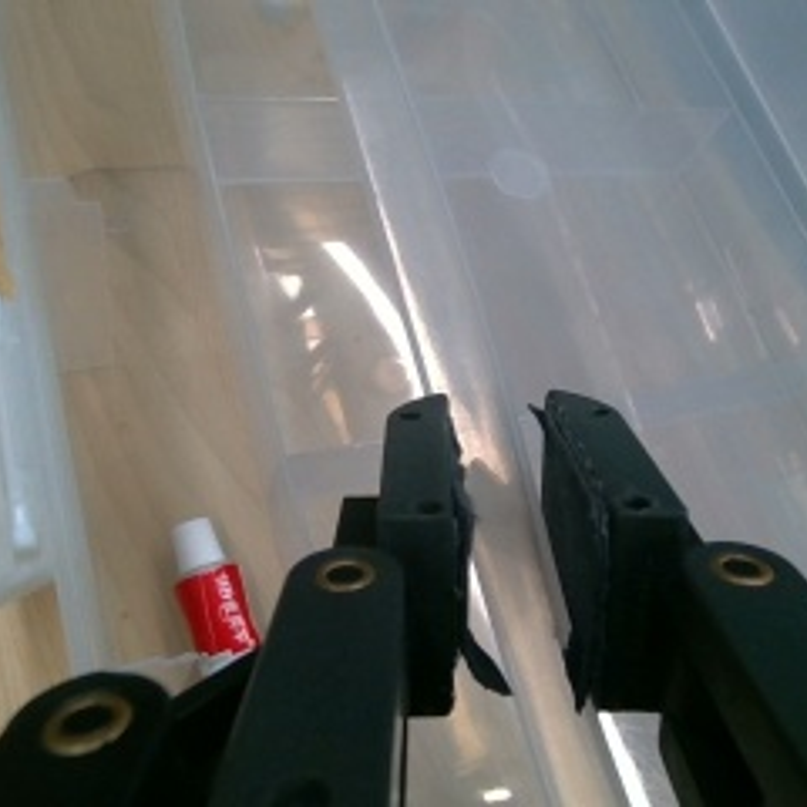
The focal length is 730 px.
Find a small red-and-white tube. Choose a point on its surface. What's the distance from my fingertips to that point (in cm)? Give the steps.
Where the fingertips would meet: at (493, 446), depth ≈ 11.2 cm
Small red-and-white tube: at (216, 606), depth ≈ 22.7 cm
Forward = object depth − fingertip depth = 22.7 − 11.2 = 11.5 cm
Right of the fingertips ≈ -7.7 cm
Down from the fingertips ≈ 5.7 cm
Straight-line distance = √(forward² + right² + down²) = √(11.5² + (-7.7)² + 5.7²) = 15.0 cm
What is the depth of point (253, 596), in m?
0.254
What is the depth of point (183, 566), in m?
0.233
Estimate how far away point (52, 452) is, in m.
0.155
